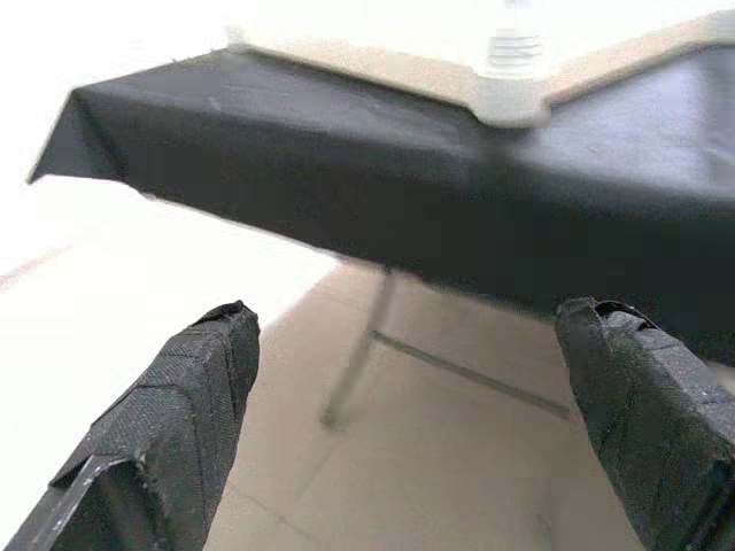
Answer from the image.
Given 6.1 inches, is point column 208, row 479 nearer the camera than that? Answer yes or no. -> Yes
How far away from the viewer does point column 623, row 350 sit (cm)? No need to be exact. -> It's 8 centimetres away.
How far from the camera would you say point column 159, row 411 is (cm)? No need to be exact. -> I'd say 7 centimetres.
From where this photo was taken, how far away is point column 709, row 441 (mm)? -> Estimated at 60 millimetres.
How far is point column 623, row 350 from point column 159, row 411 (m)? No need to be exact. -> 0.07 metres
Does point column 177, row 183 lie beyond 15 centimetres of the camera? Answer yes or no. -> Yes
